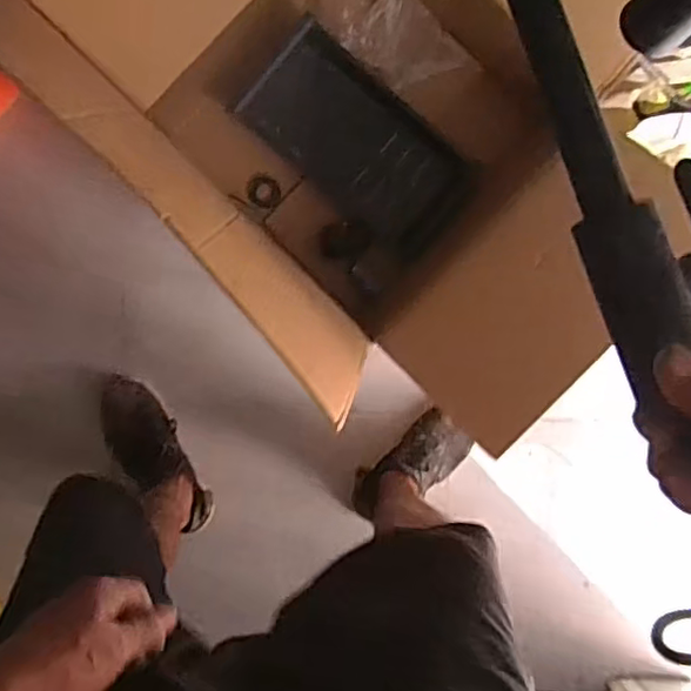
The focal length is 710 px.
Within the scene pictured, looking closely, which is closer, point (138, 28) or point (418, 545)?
point (418, 545)

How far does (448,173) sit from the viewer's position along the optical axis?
1.13 meters

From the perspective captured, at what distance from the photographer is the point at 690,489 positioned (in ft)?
1.25

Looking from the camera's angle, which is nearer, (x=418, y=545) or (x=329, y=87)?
(x=418, y=545)

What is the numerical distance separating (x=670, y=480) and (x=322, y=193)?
879 mm

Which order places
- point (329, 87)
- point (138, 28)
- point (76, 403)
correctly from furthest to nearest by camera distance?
point (76, 403), point (329, 87), point (138, 28)

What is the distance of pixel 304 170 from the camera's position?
117.6 cm

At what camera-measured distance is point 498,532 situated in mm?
1628

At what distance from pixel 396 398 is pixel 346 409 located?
42.0cm

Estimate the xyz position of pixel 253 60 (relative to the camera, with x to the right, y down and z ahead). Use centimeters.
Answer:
(-14.9, -46.0, 109.7)

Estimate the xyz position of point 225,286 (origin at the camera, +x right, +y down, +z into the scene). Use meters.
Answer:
(-0.136, -0.069, 0.780)

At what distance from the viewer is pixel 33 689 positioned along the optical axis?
42.6 centimetres

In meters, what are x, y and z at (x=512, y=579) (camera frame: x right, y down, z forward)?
(0.355, 0.496, 1.580)

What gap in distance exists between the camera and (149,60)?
3.224 ft

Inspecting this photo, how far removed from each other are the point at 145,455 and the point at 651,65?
3.426ft

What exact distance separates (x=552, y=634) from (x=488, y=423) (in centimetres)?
76.5

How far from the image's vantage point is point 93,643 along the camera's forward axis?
1.495ft

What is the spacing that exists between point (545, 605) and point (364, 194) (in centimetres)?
94.9

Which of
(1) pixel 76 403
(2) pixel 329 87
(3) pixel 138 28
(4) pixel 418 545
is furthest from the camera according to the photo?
(1) pixel 76 403

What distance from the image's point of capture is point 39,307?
125.7 centimetres

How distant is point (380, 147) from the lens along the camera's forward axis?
3.793 ft

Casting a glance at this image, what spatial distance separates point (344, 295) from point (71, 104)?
526mm
